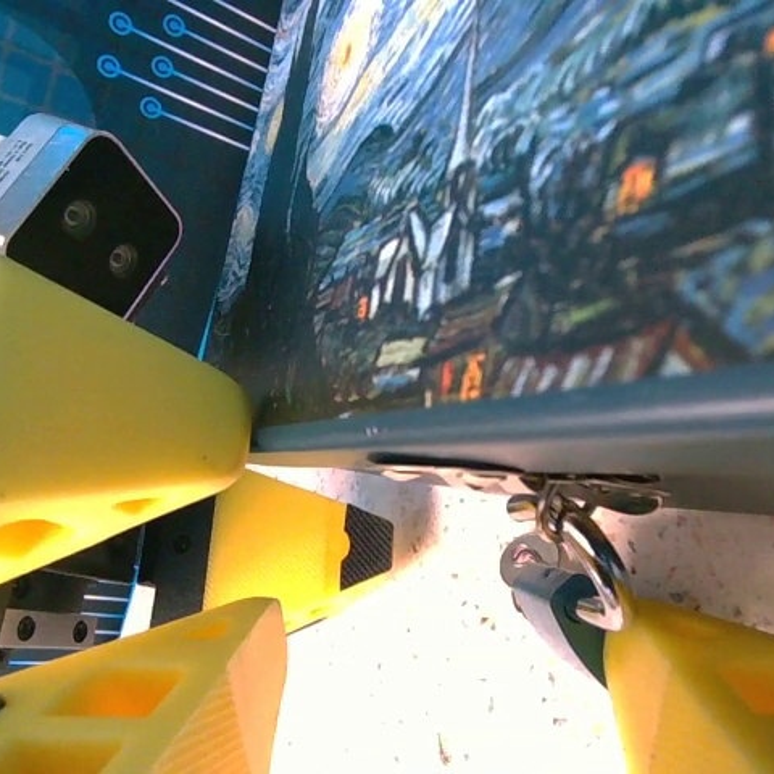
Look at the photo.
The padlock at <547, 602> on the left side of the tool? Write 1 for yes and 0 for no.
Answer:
0
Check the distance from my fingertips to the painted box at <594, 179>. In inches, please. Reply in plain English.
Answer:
The Euclidean distance from the gripper fingertips to the painted box at <594, 179> is 3 in.
